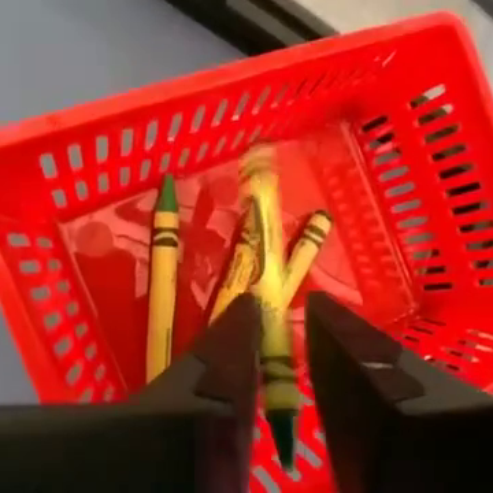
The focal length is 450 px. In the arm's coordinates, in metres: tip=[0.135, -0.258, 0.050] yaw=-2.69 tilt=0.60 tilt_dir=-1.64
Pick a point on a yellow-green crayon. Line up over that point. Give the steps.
Yellow-green crayon: pixel (166, 221)
Where the gripper would land: (214, 320)
Error right in the image ≈ -0.021 m
Error up in the image ≈ 0.032 m
Image right, in the arm's axes = (cos(yaw), sin(yaw)) = (cos(-2.69), sin(-2.69)) = (-0.900, -0.436)
Image up, in the arm's axes = (-sin(yaw), cos(yaw)) = (0.436, -0.900)
Move = error right × image right + error up × image up = -0.021 × (-0.900, -0.436) + 0.032 × (0.436, -0.900) = (0.033, -0.020) m
Goal = tip + move = (0.135, -0.258) + (0.033, -0.020) = (0.168, -0.278) m
Length of the move = √(0.033² + (-0.020)²) = 0.039 m
Already lined up (within 0.02 m)? 0.039 ≥ 0.02, so no
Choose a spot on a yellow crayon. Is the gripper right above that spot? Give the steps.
Yellow crayon: pixel (243, 264)
Where the gripper would land: (214, 320)
Error right in the image ≈ 0.006 m
Error up in the image ≈ 0.019 m
Image right, in the arm's axes = (cos(yaw), sin(yaw)) = (cos(-2.69), sin(-2.69)) = (-0.900, -0.436)
Image up, in the arm's axes = (-sin(yaw), cos(yaw)) = (0.436, -0.900)
Move = error right × image right + error up × image up = 0.006 × (-0.900, -0.436) + 0.019 × (0.436, -0.900) = (0.003, -0.020) m
Goal = tip + move = (0.135, -0.258) + (0.003, -0.020) = (0.138, -0.278) m
Length of the move = √(0.003² + (-0.020)²) = 0.02022 m
Lined up (within 0.02 m)? 0.02022 ≥ 0.02, so no
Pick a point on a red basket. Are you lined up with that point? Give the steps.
Red basket: pixel (389, 80)
Where the gripper would land: (214, 320)
Error right in the image ≈ 0.055 m
Error up in the image ≈ 0.087 m
Image right, in the arm's axes = (cos(yaw), sin(yaw)) = (cos(-2.69), sin(-2.69)) = (-0.900, -0.436)
Image up, in the arm's axes = (-sin(yaw), cos(yaw)) = (0.436, -0.900)
Move = error right × image right + error up × image up = 0.055 × (-0.900, -0.436) + 0.087 × (0.436, -0.900) = (-0.012, -0.102) m
Goal = tip + move = (0.135, -0.258) + (-0.012, -0.102) = (0.123, -0.360) m
Length of the move = √((-0.012)² + (-0.102)²) = 0.103 m
Lined up (within 0.02 m)? 0.103 ≥ 0.02, so no
